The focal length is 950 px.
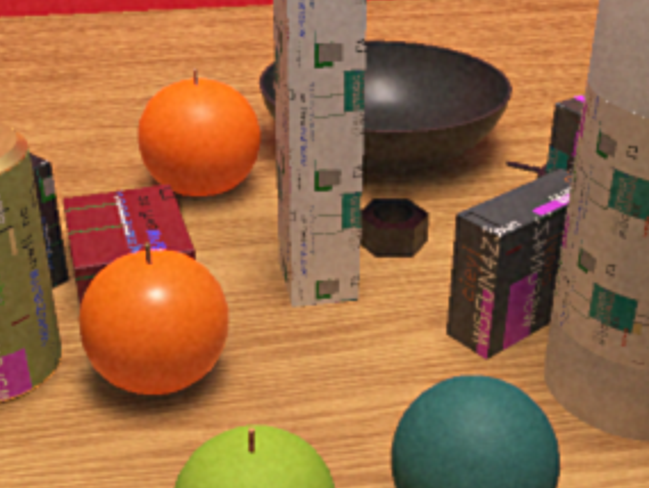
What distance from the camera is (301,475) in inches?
13.46

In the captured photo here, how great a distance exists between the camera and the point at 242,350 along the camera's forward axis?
494 mm

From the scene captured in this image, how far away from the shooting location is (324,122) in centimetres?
47.4

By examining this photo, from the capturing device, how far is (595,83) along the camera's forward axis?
387mm

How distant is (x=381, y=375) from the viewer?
0.476 meters

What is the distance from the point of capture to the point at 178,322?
428 millimetres

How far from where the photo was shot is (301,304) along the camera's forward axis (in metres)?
0.526

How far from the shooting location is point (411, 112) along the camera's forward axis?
74.7 cm

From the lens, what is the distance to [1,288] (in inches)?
16.74

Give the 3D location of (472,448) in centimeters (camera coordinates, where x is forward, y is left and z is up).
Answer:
(34.5, -5.4, -7.4)
